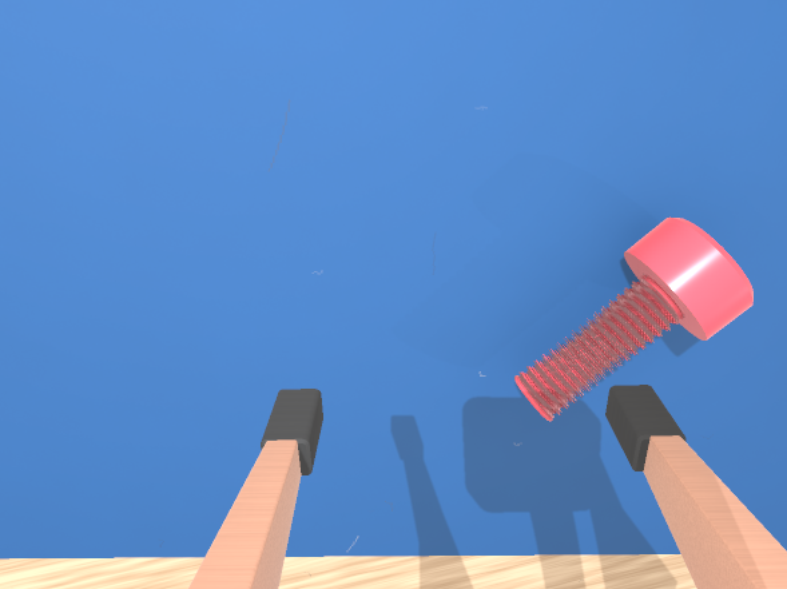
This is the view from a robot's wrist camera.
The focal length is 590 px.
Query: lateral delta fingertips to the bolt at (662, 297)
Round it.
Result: 7 cm to the right.
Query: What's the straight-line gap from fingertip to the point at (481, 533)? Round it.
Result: About 16 cm.
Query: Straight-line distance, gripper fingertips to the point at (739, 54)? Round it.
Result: About 15 cm.
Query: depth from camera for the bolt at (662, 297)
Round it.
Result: About 19 cm.
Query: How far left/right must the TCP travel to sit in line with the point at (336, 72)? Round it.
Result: 3 cm to the left.
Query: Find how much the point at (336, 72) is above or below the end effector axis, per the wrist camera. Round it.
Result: 5 cm up.
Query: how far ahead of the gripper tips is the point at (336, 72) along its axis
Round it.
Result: About 9 cm.
